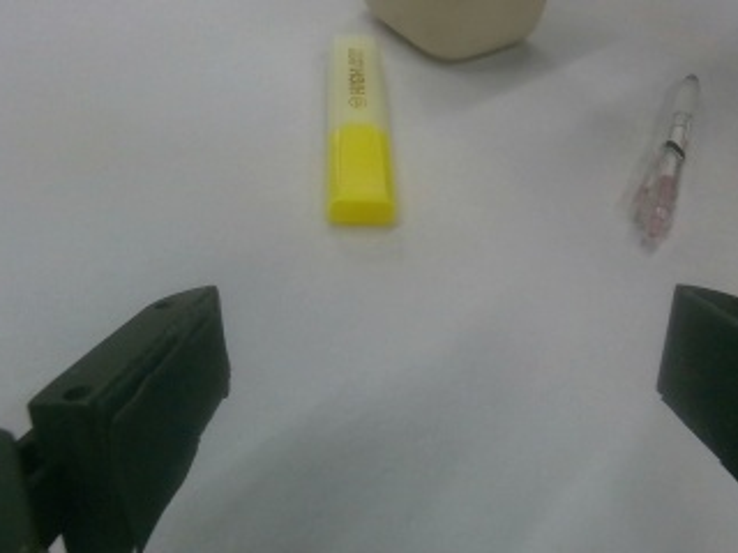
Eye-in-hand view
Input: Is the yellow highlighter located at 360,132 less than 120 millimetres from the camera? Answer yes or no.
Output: no
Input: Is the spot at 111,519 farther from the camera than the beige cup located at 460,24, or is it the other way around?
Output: the beige cup located at 460,24
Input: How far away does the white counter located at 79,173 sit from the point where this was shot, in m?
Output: ~0.185 metres
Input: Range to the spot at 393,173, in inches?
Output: ~7.9 inches
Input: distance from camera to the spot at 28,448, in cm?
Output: ~6.2 centimetres
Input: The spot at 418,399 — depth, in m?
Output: ~0.141 metres
